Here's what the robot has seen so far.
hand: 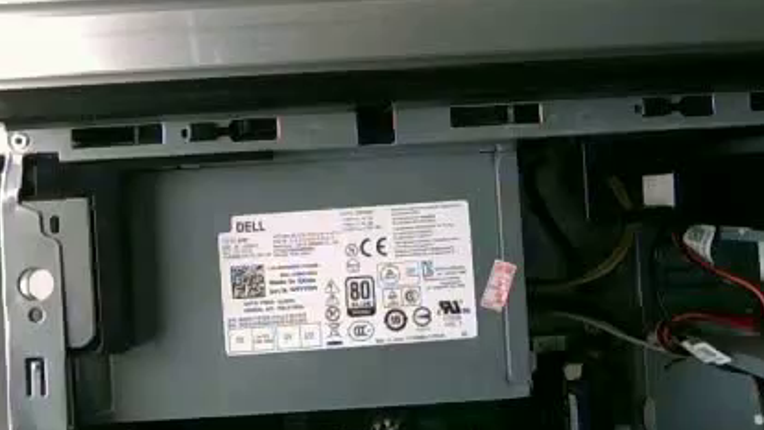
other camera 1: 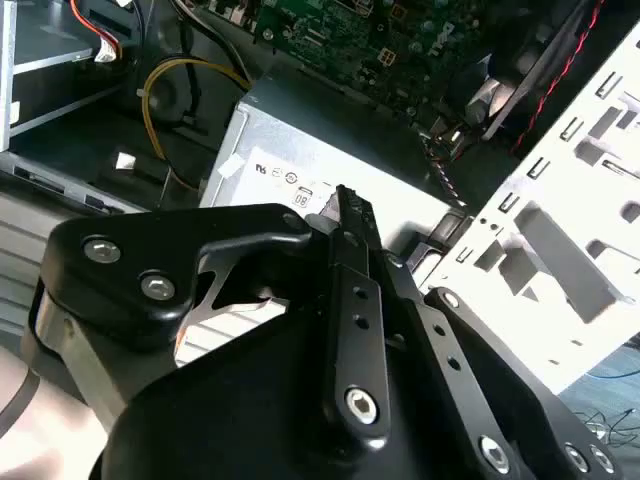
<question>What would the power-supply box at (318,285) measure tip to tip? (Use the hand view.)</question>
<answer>4.9 in</answer>
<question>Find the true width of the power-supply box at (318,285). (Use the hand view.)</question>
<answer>3.1 in</answer>
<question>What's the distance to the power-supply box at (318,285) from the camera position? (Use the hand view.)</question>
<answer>8.8 in</answer>
